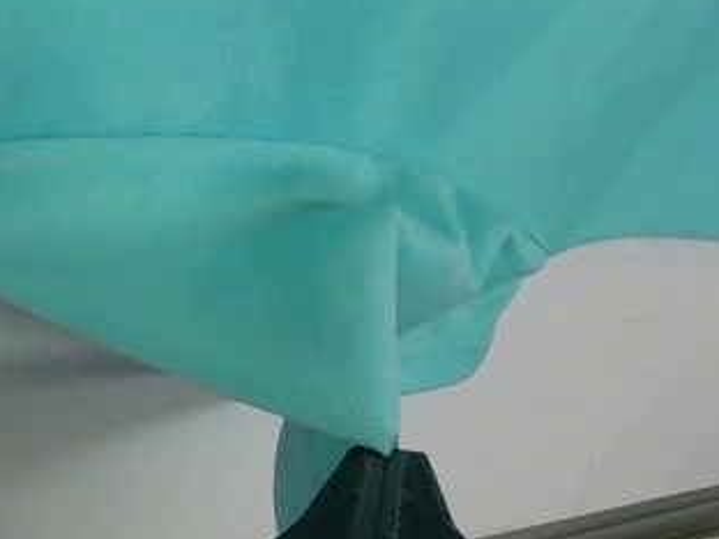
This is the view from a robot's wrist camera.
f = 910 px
- camera to the spot at (558, 277) distance pls
(Unit: millimeters) Format: JSON
- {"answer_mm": 292}
- Can you tell me whether the spot at (468, 528) or the spot at (1, 457) is closer to the camera? Format: JSON
- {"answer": "spot at (1, 457)"}
- What depth would a depth sensor at the camera report for the spot at (259, 8) (millimeters)? Format: JSON
- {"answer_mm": 200}
- Next: the spot at (653, 395) or the spot at (496, 49), which is closer to the camera? Format: JSON
- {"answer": "spot at (496, 49)"}
- I want to know how far the spot at (162, 74) is from the camera. (Unit: millimeters) Format: JSON
- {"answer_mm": 194}
- So how far is the spot at (496, 49) from the spot at (468, 528) (millimeters)? Format: JSON
- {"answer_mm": 180}
